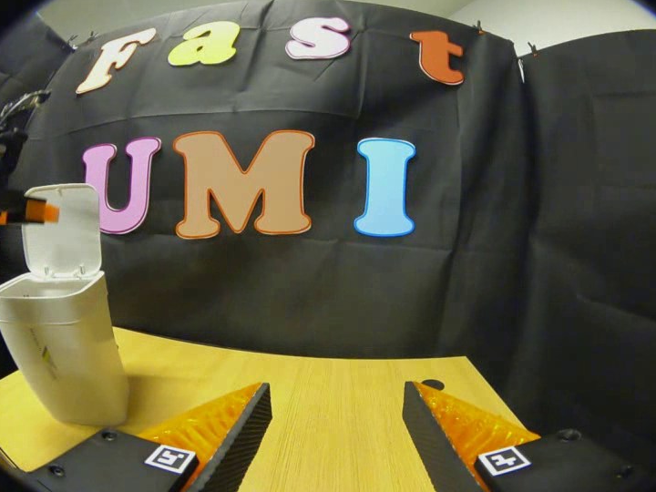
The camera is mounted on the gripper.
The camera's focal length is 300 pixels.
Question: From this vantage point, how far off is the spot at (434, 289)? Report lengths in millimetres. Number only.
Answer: 772

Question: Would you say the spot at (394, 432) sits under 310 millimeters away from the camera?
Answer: no

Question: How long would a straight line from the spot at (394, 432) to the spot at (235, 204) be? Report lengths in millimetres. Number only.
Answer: 675

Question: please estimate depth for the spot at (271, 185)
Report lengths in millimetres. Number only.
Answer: 733

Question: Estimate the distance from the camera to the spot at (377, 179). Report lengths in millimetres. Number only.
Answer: 748

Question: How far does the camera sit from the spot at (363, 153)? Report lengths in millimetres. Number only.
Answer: 742

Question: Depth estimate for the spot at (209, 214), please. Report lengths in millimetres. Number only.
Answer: 731

